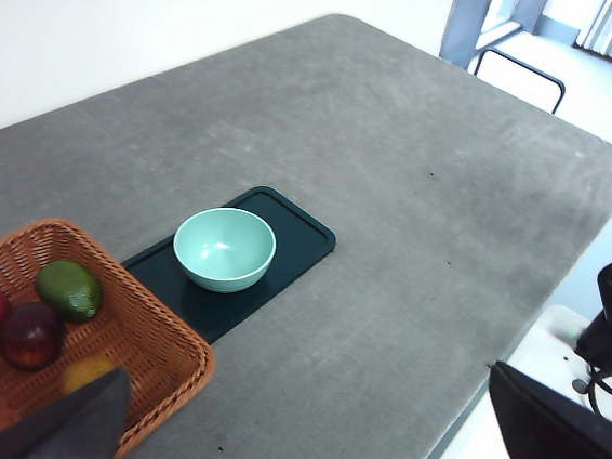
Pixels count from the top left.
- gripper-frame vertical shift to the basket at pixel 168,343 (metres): down: 0.19
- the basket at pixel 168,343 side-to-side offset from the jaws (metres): left: 0.15
